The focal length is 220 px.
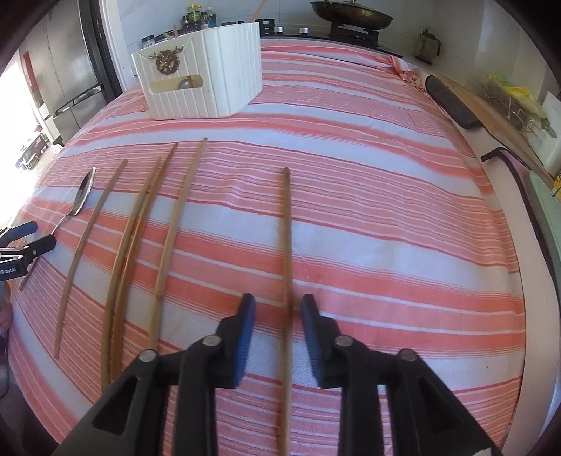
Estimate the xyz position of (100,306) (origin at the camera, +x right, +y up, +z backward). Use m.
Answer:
(-0.136, -0.049, -0.119)

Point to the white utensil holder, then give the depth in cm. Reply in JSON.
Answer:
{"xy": [210, 81], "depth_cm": 18.9}

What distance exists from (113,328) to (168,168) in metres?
0.157

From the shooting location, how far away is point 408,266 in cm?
13.3

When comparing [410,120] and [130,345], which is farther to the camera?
[410,120]

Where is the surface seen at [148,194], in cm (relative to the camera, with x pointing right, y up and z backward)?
(-12.0, 4.5, -17.2)

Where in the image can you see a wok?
[350, 13]

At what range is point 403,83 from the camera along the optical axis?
0.350 meters

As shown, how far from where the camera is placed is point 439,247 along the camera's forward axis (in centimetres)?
13.9

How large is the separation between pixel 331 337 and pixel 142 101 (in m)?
0.502

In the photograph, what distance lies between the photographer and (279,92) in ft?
0.890

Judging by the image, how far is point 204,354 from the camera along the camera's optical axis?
68 millimetres

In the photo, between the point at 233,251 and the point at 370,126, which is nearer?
the point at 233,251

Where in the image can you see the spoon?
(82,196)

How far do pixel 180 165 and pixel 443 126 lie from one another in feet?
1.292

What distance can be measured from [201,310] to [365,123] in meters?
0.268

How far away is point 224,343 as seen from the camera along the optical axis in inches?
2.96

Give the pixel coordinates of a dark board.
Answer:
(452, 102)

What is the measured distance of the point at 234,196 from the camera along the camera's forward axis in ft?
0.548

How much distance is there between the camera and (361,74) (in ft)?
1.141

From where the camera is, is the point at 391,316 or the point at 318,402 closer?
the point at 318,402
